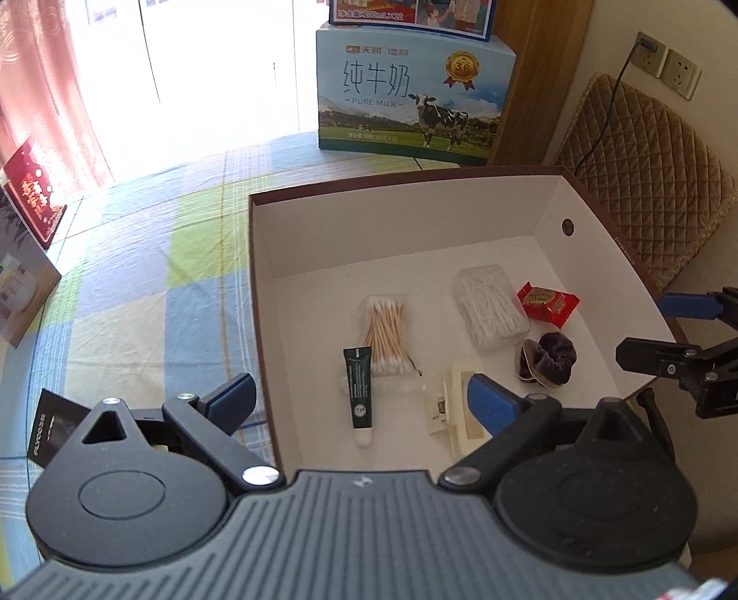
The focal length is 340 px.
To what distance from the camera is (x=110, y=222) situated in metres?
0.411

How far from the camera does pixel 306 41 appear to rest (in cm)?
117.9

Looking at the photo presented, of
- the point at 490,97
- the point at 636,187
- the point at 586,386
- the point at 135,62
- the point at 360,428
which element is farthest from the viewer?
the point at 135,62

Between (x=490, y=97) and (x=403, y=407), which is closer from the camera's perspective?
(x=403, y=407)

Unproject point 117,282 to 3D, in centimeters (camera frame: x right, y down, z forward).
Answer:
(-30.7, -1.6, 35.2)

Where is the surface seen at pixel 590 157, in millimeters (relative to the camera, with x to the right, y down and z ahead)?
(520, -315, 620)

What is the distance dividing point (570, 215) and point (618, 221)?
0.427 meters

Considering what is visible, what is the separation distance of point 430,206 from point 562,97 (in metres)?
0.693

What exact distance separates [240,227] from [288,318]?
0.154 metres

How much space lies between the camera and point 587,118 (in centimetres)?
58.1

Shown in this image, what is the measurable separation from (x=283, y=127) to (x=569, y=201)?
1483 mm

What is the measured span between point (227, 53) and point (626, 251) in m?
1.537

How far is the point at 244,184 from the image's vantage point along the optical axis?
0.460 meters

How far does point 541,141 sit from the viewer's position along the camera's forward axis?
30.40 inches

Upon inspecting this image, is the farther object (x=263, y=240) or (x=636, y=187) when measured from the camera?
(x=636, y=187)

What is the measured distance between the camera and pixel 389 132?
0.478 metres

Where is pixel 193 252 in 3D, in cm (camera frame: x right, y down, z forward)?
(-20.7, -5.2, 38.4)

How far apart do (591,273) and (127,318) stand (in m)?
0.524

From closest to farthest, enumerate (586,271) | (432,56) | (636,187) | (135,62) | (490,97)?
1. (586,271)
2. (432,56)
3. (490,97)
4. (636,187)
5. (135,62)

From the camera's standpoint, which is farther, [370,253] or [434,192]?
[370,253]

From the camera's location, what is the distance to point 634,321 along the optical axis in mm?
266

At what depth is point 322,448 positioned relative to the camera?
10.46 inches

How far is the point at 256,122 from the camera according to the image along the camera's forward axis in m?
1.424
